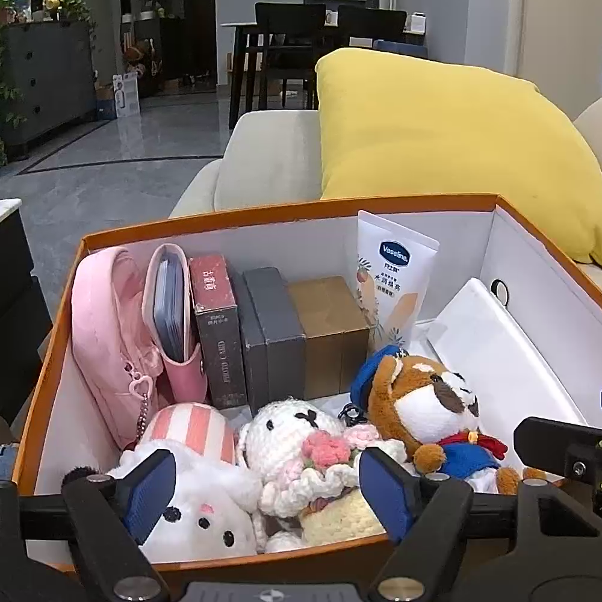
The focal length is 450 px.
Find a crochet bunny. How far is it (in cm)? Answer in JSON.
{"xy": [298, 430], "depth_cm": 21.3}
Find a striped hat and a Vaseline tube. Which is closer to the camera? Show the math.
Striped hat: pixel (195, 430), depth: about 20.9 cm
Vaseline tube: pixel (391, 274), depth: about 26.3 cm
Comparison: 20.9 < 26.3
Closer: striped hat
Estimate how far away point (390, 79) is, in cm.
51.5
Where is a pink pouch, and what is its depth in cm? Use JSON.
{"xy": [105, 327], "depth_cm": 21.2}
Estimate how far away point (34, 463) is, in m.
0.155
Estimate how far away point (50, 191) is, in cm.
177.3
